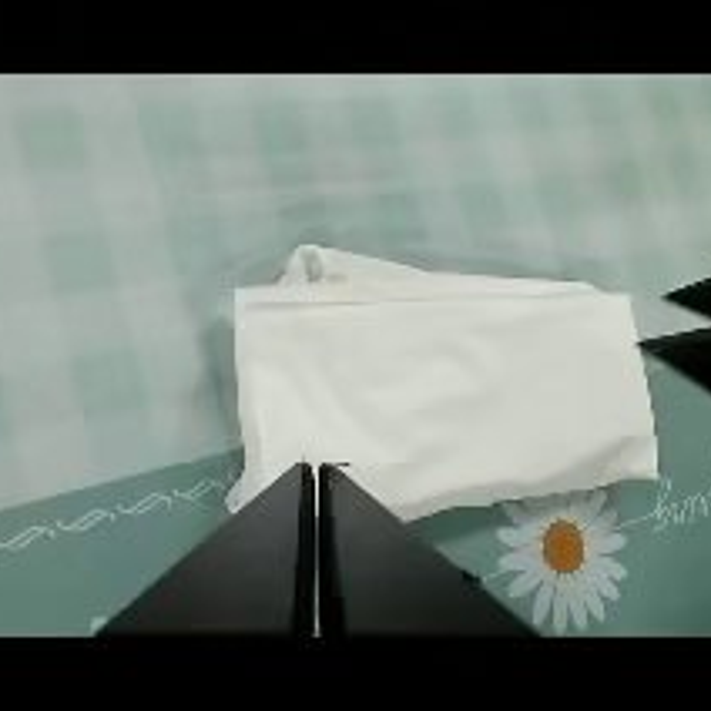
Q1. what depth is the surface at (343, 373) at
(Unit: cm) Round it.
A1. I'd say 54cm.

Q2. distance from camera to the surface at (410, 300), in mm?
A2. 581mm.

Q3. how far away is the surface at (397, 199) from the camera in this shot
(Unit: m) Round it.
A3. That's 0.59m.

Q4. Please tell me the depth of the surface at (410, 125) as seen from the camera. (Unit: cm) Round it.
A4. It's 62cm away.

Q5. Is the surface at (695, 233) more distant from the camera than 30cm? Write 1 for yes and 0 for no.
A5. 1

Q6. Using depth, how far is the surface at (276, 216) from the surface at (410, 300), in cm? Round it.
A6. 11cm or so.

